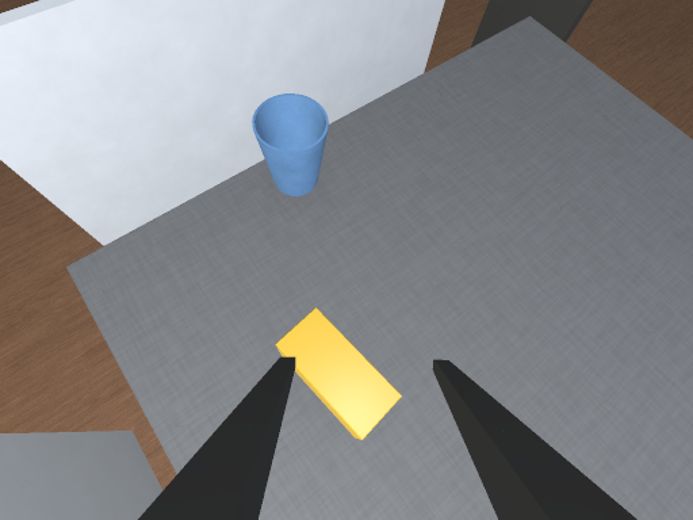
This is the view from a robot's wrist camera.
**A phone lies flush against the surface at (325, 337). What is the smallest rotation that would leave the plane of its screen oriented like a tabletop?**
0 deg.

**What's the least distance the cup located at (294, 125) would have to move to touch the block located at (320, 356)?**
17.3 centimeters.

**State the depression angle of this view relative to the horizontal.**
66 deg.

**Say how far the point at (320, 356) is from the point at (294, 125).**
29.9 centimeters.

